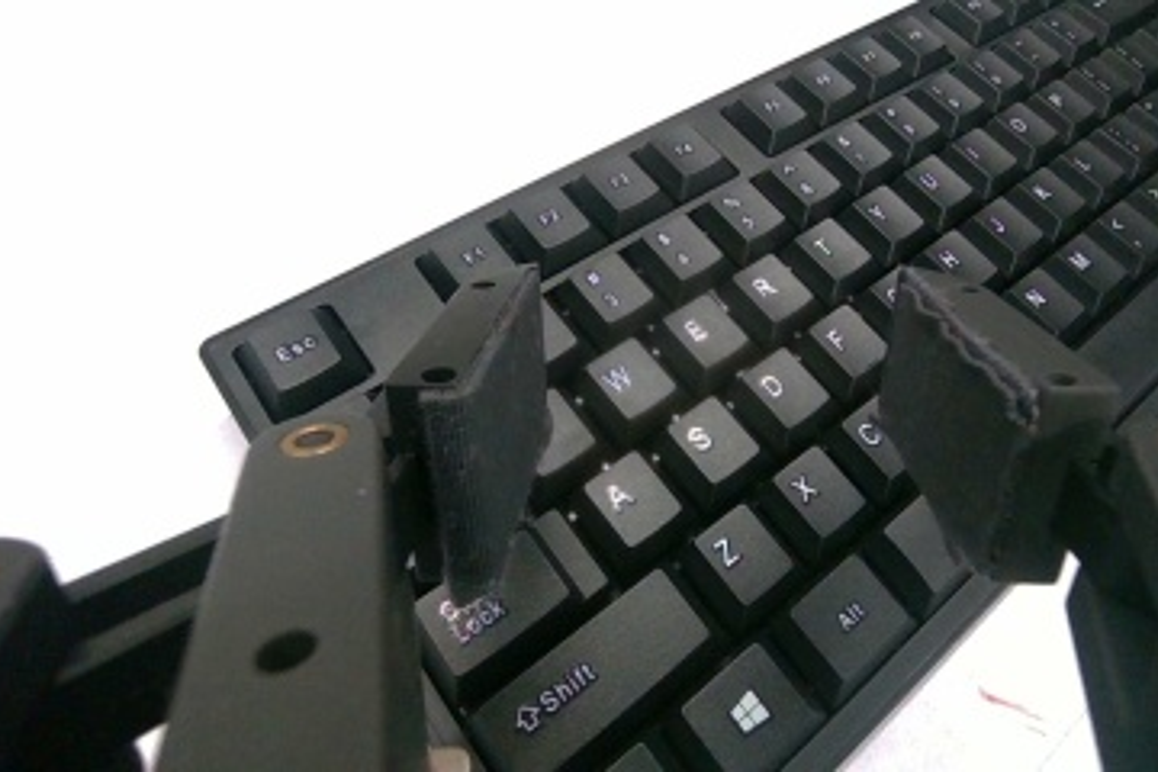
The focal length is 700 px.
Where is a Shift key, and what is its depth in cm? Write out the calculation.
Pixel: (570, 706)
Edge pixels: (561, 647), (626, 730)
Size in pixels = √((626 − 561)² + (730 − 647)²) = 105 px
Actual size ≈ 1.6 cm
Depth = focal length × actual size / size in pixels = 700 × 1.6 / 105 = 10.7 cm
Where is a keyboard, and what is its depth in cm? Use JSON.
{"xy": [1082, 152], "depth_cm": 18.2}
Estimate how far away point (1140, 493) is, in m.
0.065
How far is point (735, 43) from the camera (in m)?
0.220
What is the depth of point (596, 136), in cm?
19.2
